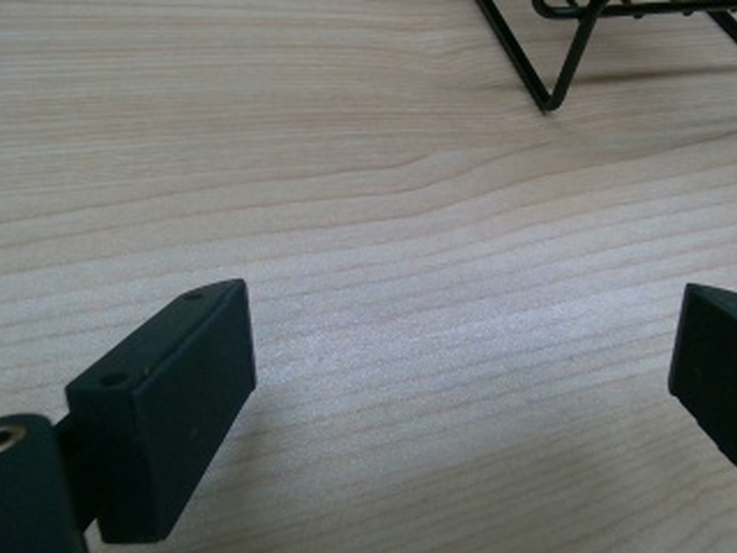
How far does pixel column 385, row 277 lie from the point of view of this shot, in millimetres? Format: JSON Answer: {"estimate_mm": 128}
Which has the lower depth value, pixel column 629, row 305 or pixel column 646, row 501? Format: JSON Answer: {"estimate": "pixel column 646, row 501"}
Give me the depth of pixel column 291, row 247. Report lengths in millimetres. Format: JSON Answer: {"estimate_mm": 132}
